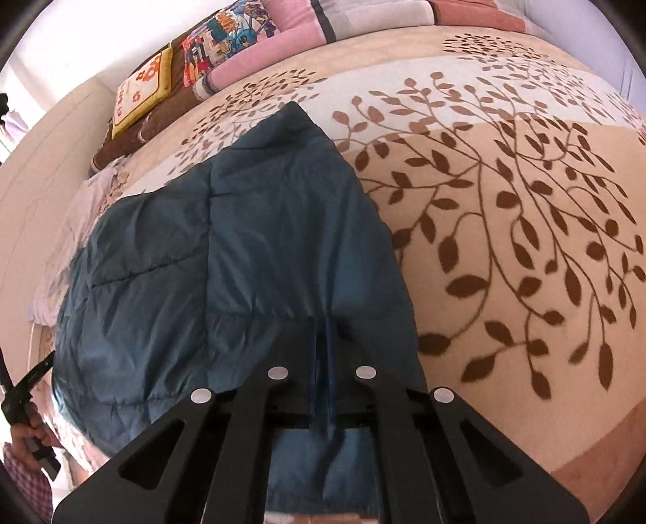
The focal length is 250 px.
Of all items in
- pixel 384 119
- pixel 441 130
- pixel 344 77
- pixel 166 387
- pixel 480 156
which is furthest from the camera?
pixel 344 77

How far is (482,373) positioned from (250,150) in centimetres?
24.8

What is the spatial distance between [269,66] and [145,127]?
0.507 meters

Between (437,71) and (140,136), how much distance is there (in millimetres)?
945

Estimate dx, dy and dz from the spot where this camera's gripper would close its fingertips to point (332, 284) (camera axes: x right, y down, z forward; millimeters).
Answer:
(5, -25, 12)

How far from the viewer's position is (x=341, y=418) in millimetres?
66

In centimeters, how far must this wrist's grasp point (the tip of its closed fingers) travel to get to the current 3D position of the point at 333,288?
2.6

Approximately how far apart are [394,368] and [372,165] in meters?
0.181

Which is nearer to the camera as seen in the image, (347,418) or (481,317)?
(347,418)

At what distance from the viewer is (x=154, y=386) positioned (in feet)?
0.433

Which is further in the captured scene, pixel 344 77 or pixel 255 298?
pixel 344 77

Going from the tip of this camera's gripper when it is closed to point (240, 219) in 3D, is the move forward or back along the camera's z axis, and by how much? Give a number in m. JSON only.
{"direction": "forward", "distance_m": 0.043}

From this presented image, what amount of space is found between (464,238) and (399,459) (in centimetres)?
15.9

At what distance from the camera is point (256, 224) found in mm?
167

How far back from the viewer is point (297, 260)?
151 mm

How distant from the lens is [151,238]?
180 millimetres

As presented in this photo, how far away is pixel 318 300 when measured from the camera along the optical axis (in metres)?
0.140

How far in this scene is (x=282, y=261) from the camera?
15.2cm

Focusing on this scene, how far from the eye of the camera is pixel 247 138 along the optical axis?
0.203 metres

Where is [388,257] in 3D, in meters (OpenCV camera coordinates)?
(0.039, -0.004, 0.139)

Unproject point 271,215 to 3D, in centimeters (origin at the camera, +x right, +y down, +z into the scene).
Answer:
(-3.4, -3.4, 16.8)

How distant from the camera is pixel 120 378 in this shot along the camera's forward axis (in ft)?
0.440

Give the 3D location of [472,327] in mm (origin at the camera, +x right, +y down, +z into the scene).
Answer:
(97, 40, 134)

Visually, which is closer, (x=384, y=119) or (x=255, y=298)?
(x=255, y=298)

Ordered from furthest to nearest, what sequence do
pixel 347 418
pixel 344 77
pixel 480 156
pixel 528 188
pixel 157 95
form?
pixel 157 95 > pixel 344 77 > pixel 480 156 > pixel 528 188 > pixel 347 418

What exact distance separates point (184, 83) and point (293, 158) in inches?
31.85

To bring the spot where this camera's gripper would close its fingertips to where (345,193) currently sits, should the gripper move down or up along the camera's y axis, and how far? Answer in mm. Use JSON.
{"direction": "up", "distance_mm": 83}
